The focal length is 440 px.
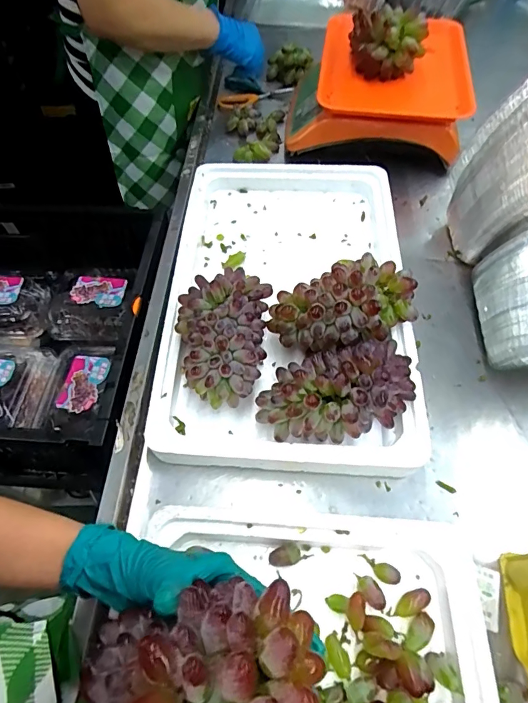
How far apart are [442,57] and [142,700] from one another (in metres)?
0.938

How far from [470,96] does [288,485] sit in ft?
2.138

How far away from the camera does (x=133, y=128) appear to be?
80.6cm

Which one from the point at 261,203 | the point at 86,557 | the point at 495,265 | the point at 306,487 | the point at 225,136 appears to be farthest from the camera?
the point at 225,136

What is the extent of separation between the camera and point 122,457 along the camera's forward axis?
48.8cm

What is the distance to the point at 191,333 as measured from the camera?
19.24 inches

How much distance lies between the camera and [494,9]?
129.1 cm

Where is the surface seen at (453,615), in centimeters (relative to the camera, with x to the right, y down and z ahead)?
(16.5, 23.2, 40.4)

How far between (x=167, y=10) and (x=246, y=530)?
0.746m

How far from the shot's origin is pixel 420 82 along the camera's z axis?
72.9 cm

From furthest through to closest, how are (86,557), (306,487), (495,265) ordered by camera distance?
(495,265) → (306,487) → (86,557)

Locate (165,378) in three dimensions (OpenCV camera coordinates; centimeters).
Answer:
(-11.6, 3.1, 50.5)

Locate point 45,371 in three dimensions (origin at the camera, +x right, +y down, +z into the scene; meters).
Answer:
(-0.377, 0.034, 0.732)

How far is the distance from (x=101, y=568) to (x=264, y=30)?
111.1cm

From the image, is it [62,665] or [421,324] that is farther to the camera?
[421,324]

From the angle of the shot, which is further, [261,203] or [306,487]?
[261,203]

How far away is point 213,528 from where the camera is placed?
17.03 inches

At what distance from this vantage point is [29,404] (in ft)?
2.241

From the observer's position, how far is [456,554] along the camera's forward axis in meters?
0.420

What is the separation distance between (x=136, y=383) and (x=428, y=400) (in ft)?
1.180

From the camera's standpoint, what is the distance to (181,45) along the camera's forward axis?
0.730 meters

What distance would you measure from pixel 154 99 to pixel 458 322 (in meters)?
0.655

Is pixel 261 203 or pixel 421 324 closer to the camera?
pixel 421 324
